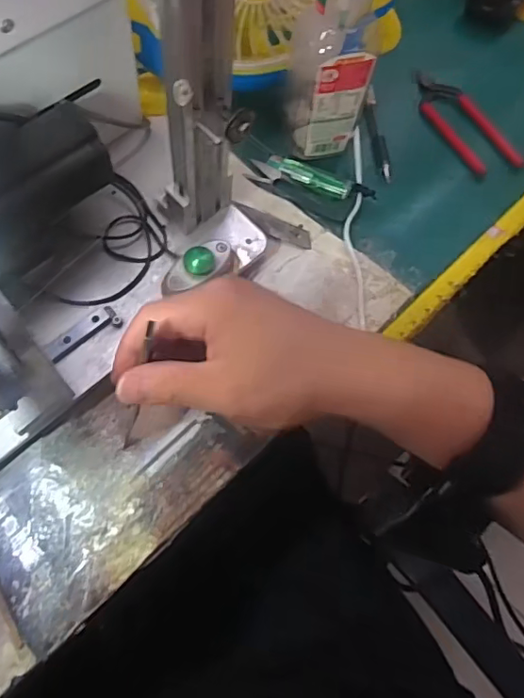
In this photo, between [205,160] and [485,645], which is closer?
[205,160]

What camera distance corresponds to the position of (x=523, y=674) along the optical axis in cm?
50.8

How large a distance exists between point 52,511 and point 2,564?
41mm

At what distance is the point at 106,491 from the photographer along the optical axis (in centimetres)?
38.9

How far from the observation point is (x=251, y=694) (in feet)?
1.797

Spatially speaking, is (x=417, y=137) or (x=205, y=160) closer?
(x=205, y=160)

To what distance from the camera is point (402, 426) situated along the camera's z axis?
30.1 centimetres

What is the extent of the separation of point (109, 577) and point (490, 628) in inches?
12.41

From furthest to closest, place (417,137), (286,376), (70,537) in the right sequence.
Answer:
(417,137)
(70,537)
(286,376)

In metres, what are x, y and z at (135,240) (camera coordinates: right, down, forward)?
(-0.104, -0.090, 0.426)

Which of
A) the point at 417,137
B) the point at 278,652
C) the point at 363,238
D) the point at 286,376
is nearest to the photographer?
the point at 286,376

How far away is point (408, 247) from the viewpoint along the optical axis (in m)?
0.457

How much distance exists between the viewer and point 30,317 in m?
0.394

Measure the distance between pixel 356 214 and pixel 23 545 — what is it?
0.349 m

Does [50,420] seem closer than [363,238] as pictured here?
Yes

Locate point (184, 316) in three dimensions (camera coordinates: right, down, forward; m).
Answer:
(-0.042, -0.020, 0.289)

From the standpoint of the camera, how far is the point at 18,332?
0.257 meters

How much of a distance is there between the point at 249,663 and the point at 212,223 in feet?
1.270

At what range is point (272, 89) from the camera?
18.21 inches

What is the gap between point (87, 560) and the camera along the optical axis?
1.224 ft

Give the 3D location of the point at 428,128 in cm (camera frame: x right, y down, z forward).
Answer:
(15.7, -21.3, 51.1)

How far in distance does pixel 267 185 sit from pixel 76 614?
0.349 metres

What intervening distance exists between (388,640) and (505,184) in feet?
1.342
